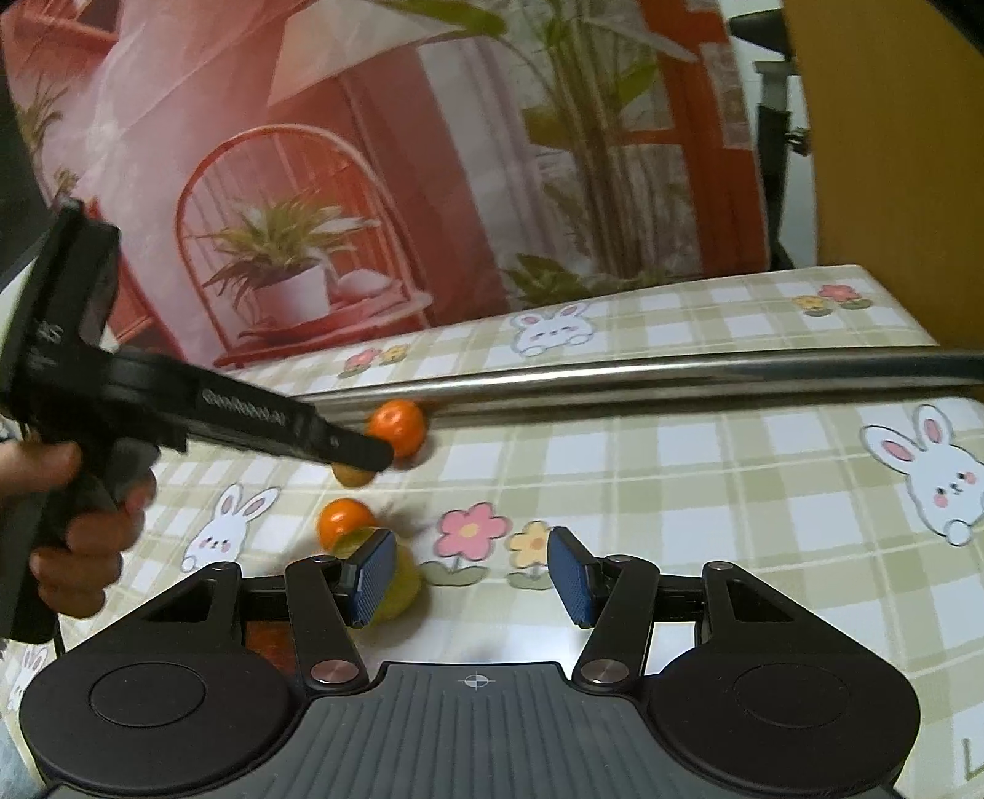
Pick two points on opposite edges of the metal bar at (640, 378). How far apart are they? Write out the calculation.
Real size ≈ 2.6 cm
Edge pixels: (640, 358), (642, 402)
Apparent size = √((642 − 640)² + (402 − 358)²) = 44 px
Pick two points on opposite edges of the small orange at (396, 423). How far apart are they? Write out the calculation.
Real size ≈ 3.9 cm
Edge pixels: (378, 408), (422, 444)
Apparent size = √((422 − 378)² + (444 − 408)²) = 57 px
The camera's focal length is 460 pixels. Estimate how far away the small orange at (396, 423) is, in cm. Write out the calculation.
Depth = focal length × real size ÷ apparent size = 460 × 3.9 ÷ 57 = 31.5 cm
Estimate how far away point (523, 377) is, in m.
0.29
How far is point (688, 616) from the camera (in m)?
0.08
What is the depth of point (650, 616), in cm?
7.1
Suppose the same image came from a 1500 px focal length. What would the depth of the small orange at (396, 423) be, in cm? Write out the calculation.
Depth = focal length × real size ÷ apparent size = 1500 × 3.9 ÷ 57 = 102.6 cm
